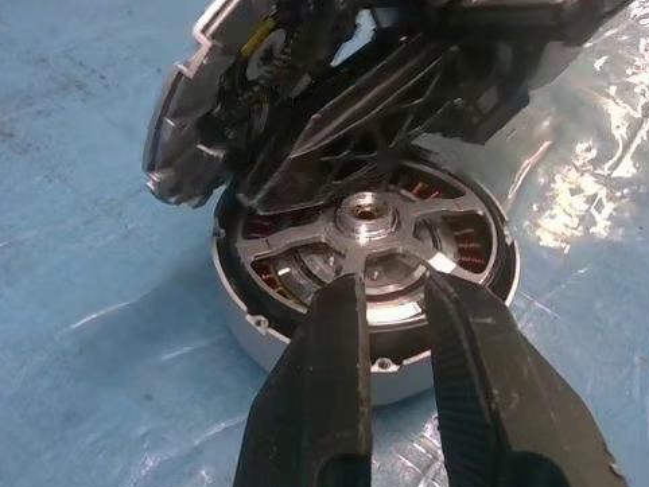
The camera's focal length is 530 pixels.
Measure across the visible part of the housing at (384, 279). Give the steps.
Physical size ~ 8.7 cm
Edges: (224, 318), (516, 248)
Size in the image = sqrt((516 - 224)**2 + (318 - 248)**2) = 300 px
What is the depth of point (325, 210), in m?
0.150
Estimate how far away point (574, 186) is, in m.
0.237
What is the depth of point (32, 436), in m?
0.143
